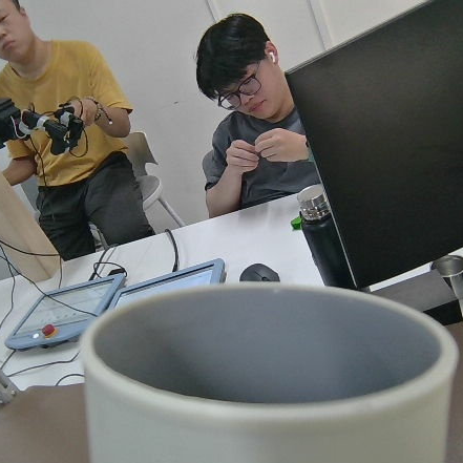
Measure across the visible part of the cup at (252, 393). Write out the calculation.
True size ≈ 7.7 cm
Edge pixels: (85, 393), (449, 393)
Size in the image = 449 − 85 = 364 px
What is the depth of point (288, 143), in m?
1.137
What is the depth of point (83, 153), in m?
1.859
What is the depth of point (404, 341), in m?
0.124
